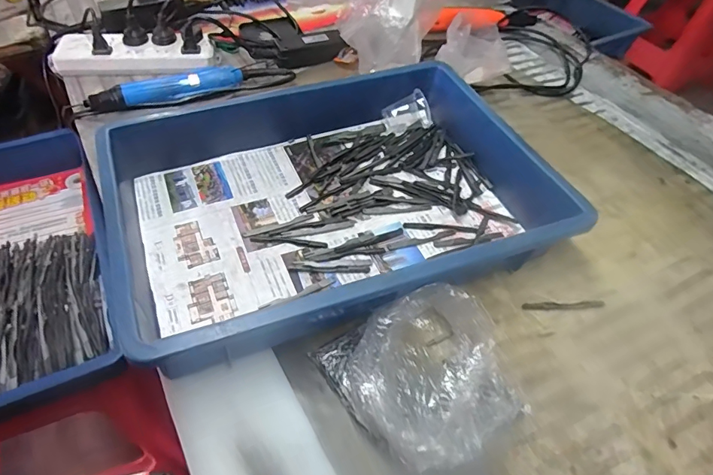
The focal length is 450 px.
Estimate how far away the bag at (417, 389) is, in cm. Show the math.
Edges: (378, 309), (475, 457)
Real span: about 14.5 cm
Span in pixels = sqrt((475 - 378)^2 + (457 - 309)^2) = 177 px
Distance = focal length * real span / span in pixels = 450 * 14.5 / 177 = 36.9 cm
